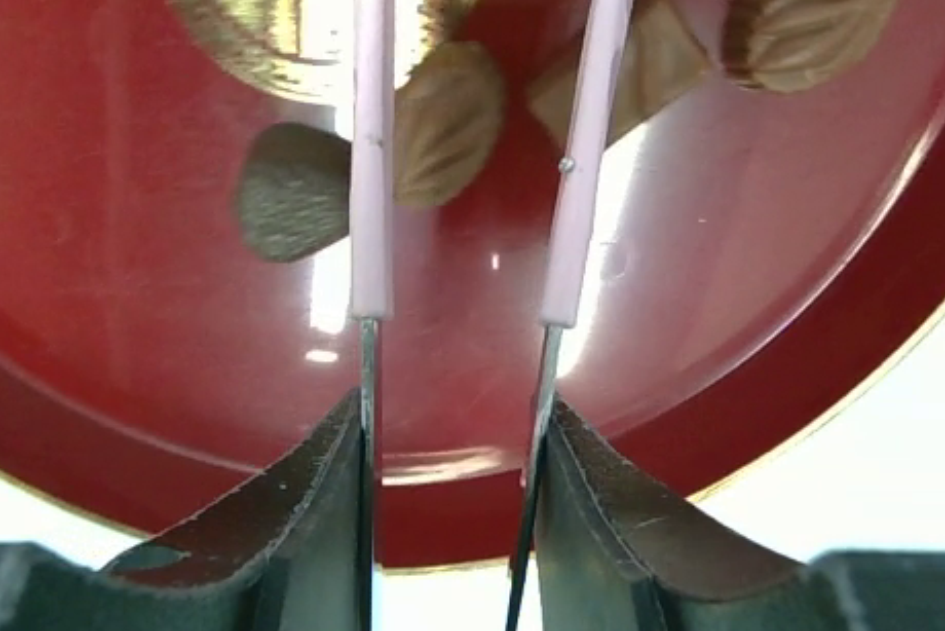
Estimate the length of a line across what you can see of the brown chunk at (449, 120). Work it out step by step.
Physical size ≈ 3.2 cm
Edge pixels: (449, 44), (449, 200)
Size in the image = 200 - 44 = 156 px
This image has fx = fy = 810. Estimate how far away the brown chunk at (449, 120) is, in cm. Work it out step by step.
Distance from the camera = focal length * physical size / size in the image = 810 * 3.2 / 156 = 16.6 cm
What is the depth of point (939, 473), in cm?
21.4
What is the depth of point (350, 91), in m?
0.176
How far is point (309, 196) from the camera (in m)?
0.170
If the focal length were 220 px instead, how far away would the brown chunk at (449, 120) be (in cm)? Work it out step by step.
Distance from the camera = focal length * physical size / size in the image = 220 * 3.2 / 156 = 4.5 cm
